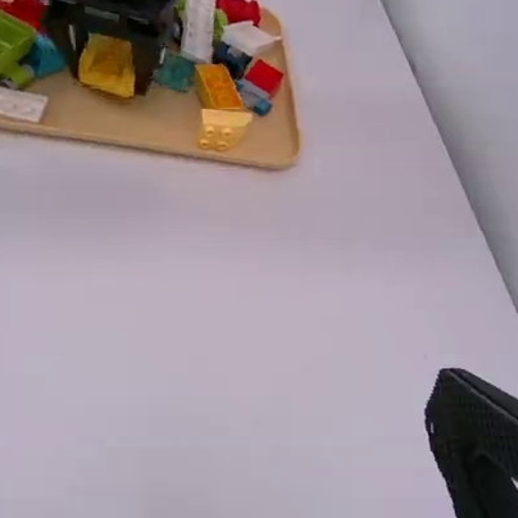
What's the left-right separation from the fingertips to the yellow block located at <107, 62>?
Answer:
Left by 8 cm.
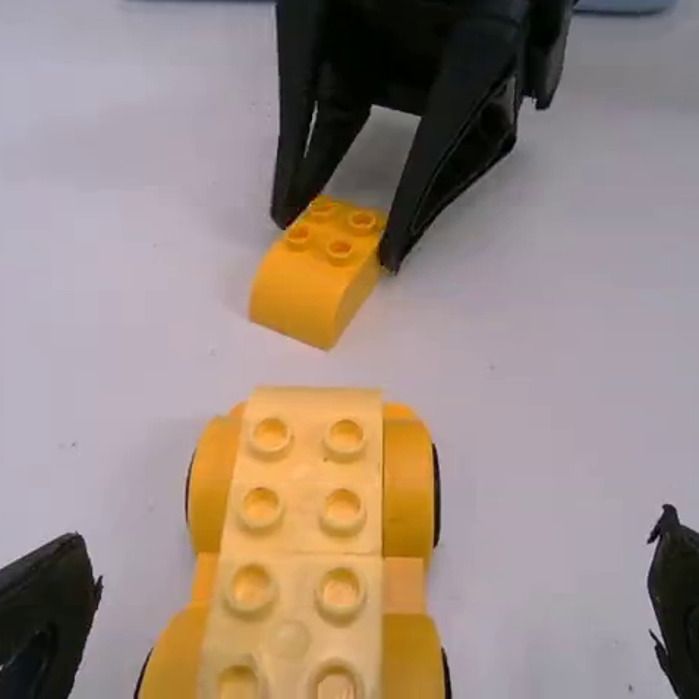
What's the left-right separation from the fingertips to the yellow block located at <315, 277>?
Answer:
Left by 2 cm.
